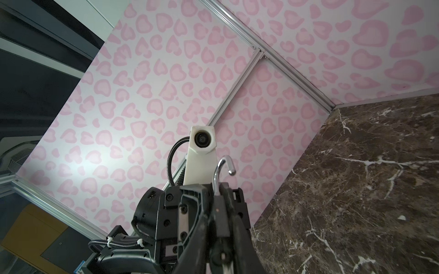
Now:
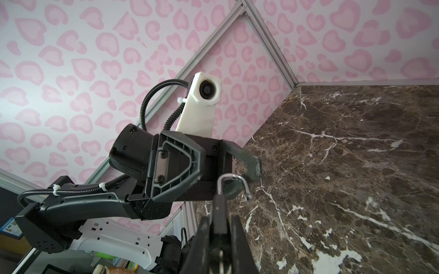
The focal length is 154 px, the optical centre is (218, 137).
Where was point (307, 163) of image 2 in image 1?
[367, 198]
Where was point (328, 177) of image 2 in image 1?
[402, 217]
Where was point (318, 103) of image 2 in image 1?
[365, 124]
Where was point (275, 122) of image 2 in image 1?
[316, 151]
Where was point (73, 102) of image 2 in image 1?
[130, 156]
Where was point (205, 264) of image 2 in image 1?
on the gripper
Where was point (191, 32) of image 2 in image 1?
[218, 83]
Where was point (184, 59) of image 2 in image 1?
[214, 106]
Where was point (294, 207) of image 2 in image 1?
[362, 260]
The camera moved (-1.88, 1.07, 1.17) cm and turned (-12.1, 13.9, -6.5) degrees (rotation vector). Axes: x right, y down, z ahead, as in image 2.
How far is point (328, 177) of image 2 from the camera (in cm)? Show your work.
In image 1: (402, 217)
Lens distortion: small, but non-square pixels can throw off triangulation
Estimated depth ≈ 37.4 cm
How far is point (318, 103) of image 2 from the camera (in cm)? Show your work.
In image 1: (365, 124)
Lens distortion: small
Corrected for the turn = (365, 124) rotated by (12.1, -13.9, 6.5) degrees = (311, 108)
Parallax in x = 311 - 318 = -7 px, too small to triangulate
Estimated depth ≈ 54.2 cm
